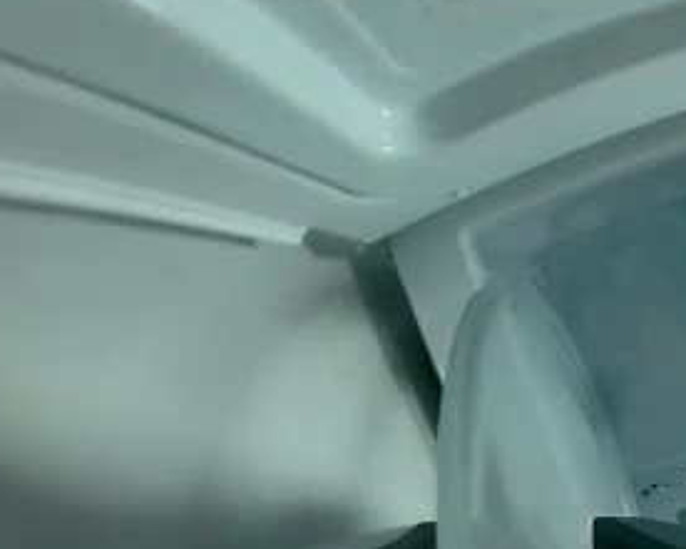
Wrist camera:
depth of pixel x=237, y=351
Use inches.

4.5 in

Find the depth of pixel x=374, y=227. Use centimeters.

13.6 cm

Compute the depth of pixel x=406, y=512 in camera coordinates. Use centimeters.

13.2 cm

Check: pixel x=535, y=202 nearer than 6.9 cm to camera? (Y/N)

N

